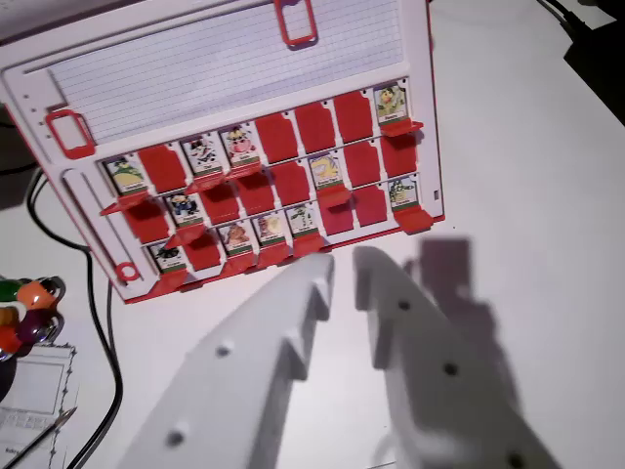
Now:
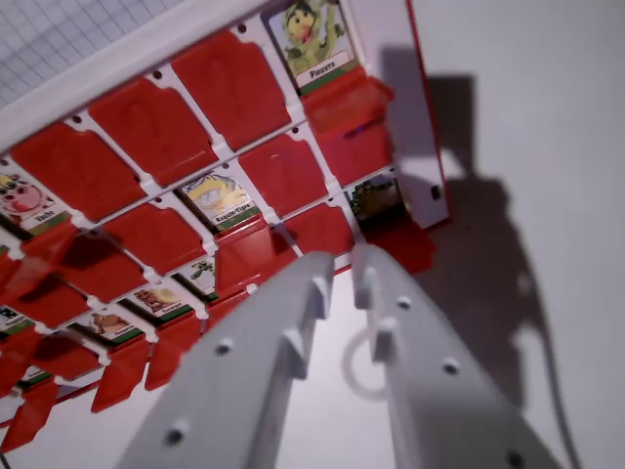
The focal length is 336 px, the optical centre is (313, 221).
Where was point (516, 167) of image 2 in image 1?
[484, 198]
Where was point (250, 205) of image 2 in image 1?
[337, 179]
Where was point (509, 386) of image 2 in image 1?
[471, 325]
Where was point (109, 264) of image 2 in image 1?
[262, 190]
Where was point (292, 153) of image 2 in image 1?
[368, 152]
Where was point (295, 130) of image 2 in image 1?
[372, 141]
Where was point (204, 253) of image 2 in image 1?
[308, 199]
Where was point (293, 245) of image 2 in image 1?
[353, 209]
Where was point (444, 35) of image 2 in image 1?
[450, 125]
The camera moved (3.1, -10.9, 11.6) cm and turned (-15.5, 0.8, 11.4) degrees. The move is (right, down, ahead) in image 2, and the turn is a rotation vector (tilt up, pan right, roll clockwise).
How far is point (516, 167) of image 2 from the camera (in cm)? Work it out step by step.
Same point in image 1: (484, 198)
Lens distortion: small
Without the rotation = (484, 198) rotated by (15.5, -0.8, -11.4) degrees = (472, 67)
Disparity in y = 67 - 167 = -100 px
Pixels from centre = 67 - 221 = -154 px
Depth = (focal length * move down - pixels from centre * move ahead) / disparity = (336 * (-10.9) - (-154) * 11.6) / (-100) = (-3662.4 - (-1786.4)) / (-100) = -1876 / (-100) = 18.8 cm
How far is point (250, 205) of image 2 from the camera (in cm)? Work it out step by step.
Same point in image 1: (337, 179)
Lens distortion: small
Without the rotation = (337, 179) rotated by (15.5, -0.8, -11.4) degrees = (315, 78)
Disparity in y = 78 - 205 = -127 px
Pixels from centre = 78 - 221 = -143 px
Depth = (focal length * move down - pixels from centre * move ahead) / disparity = (336 * (-10.9) - (-143) * 11.6) / (-127) = (-3662.4 - (-1658.8)) / (-127) = -2003.6 / (-127) = 15.8 cm
